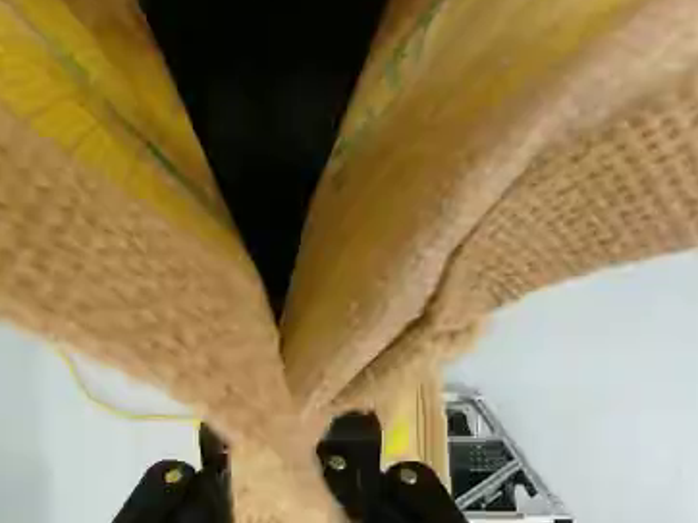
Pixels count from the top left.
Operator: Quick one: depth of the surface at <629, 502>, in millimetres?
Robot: 1220 mm
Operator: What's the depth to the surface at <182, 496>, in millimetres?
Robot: 113 mm
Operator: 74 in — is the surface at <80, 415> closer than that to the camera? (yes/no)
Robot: Yes
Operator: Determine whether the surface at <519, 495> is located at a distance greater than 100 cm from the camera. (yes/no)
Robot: No
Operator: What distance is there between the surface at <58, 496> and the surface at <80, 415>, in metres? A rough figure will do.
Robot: 0.27 m
